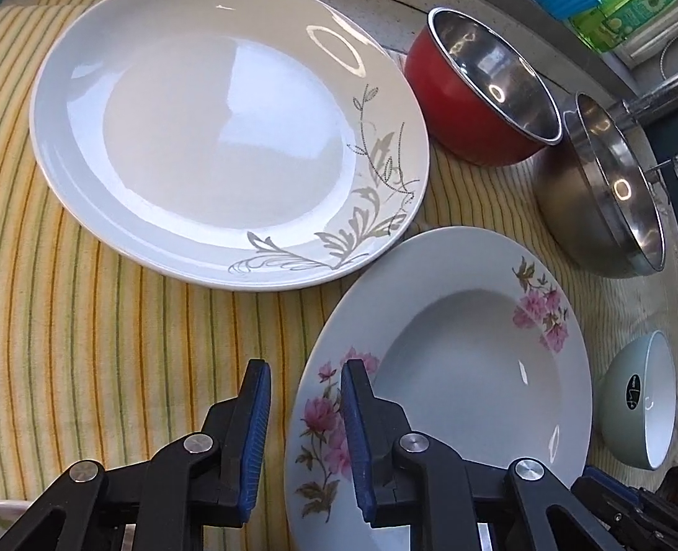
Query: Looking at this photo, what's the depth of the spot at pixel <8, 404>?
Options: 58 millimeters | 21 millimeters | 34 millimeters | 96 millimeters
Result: 96 millimeters
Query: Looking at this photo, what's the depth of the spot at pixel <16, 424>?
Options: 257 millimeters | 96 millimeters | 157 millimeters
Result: 96 millimeters
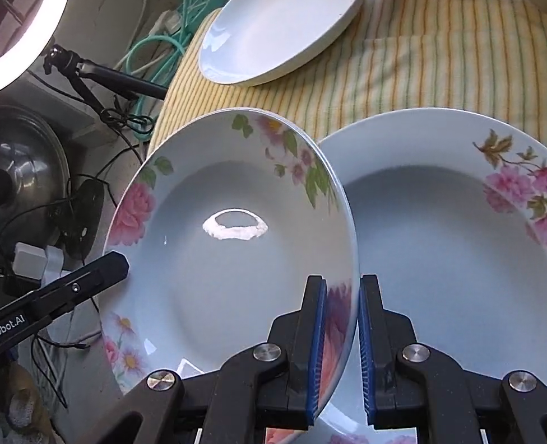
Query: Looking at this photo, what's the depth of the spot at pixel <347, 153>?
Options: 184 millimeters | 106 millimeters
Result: 184 millimeters
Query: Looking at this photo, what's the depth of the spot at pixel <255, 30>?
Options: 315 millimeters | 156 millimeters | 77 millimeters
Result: 315 millimeters
